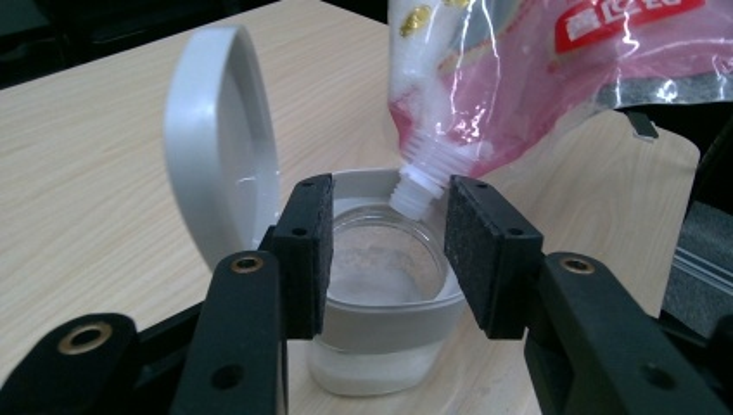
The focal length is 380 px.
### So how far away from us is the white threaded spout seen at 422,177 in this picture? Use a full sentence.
In camera coordinates, the white threaded spout seen at 422,177 has a depth of 0.153 m.

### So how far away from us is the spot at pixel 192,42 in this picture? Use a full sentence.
In camera coordinates, the spot at pixel 192,42 has a depth of 0.097 m.

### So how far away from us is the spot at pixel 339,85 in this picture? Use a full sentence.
In camera coordinates, the spot at pixel 339,85 has a depth of 0.431 m.

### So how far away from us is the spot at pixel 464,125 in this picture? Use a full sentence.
In camera coordinates, the spot at pixel 464,125 has a depth of 0.144 m.

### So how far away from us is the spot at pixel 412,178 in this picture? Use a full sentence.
In camera coordinates, the spot at pixel 412,178 has a depth of 0.155 m.

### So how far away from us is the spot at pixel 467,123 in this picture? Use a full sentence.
In camera coordinates, the spot at pixel 467,123 has a depth of 0.144 m.

